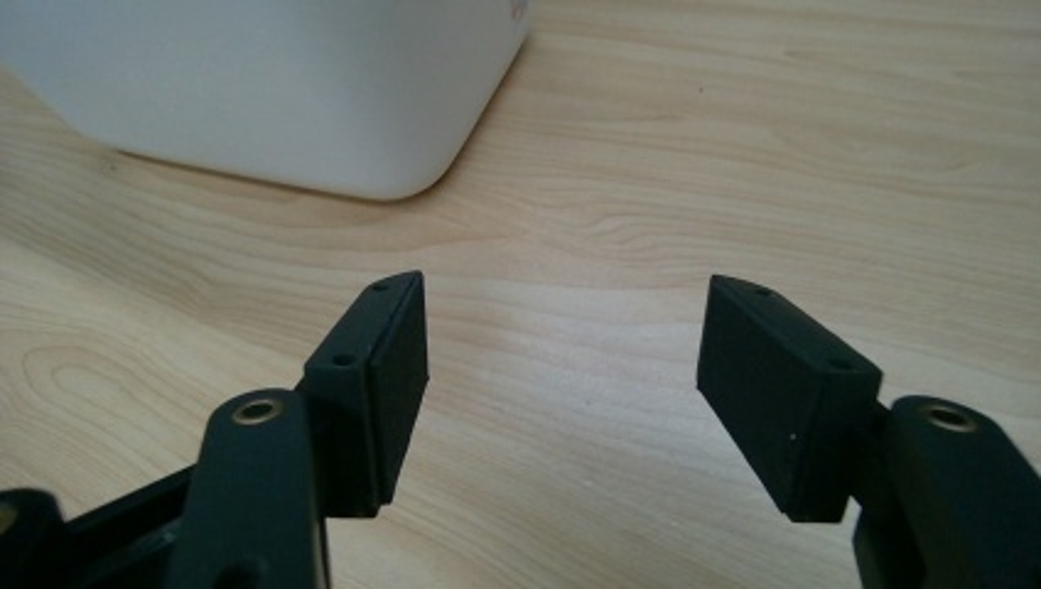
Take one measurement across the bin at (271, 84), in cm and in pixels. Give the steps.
True size: about 22.8 cm
Opposite edges: (42, 100), (489, 100)
Size in the image = 489 - 42 = 447 px
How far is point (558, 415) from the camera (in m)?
0.19
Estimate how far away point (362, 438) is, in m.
0.07
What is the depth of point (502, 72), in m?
0.28
